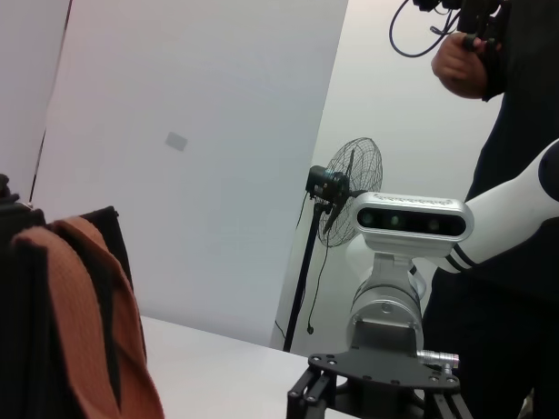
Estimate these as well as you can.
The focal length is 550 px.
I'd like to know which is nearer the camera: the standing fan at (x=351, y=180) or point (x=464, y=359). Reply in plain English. Looks like point (x=464, y=359).
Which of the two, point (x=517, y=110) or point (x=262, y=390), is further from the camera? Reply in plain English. The more distant is point (x=517, y=110).
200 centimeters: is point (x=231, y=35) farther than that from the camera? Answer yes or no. No.
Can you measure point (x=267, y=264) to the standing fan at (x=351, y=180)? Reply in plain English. They're about 148.7 centimeters apart.
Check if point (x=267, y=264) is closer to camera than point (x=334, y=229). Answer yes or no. Yes.
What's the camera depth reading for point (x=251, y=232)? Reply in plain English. Roughly 82.4 centimeters.
